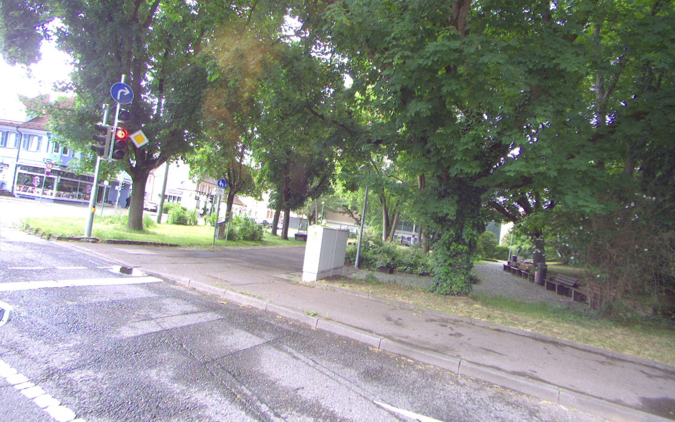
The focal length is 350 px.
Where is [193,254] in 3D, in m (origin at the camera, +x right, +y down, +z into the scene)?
(-4.94, 1.10, 11.77)

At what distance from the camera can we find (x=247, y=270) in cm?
953

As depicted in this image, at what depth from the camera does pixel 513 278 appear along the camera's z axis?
2004 cm

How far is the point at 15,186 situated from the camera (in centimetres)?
3685

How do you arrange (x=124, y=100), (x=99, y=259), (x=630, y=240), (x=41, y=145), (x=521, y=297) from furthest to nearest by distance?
1. (x=41, y=145)
2. (x=521, y=297)
3. (x=124, y=100)
4. (x=99, y=259)
5. (x=630, y=240)

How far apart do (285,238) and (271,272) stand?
688 inches

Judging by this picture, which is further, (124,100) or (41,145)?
(41,145)

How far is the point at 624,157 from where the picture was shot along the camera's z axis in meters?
6.98

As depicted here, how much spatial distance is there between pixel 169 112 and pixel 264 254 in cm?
643

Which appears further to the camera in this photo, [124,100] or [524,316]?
[124,100]

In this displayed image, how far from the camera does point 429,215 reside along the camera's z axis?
8.09 meters

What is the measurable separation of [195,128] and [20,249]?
7648 millimetres

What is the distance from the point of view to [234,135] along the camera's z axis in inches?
503

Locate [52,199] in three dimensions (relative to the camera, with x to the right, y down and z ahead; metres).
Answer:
(-29.96, -2.12, 36.34)

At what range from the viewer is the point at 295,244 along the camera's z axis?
25269mm

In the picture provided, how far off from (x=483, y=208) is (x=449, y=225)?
88 centimetres

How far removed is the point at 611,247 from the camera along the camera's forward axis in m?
6.27

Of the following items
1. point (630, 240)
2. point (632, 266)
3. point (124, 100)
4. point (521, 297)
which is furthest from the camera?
point (521, 297)

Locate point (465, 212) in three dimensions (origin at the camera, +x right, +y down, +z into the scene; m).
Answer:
(3.07, -0.19, 8.38)

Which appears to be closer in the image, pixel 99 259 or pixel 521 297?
pixel 99 259

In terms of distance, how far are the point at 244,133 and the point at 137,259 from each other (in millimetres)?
6188

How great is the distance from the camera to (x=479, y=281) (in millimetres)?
15834

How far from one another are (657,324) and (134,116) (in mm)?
17797
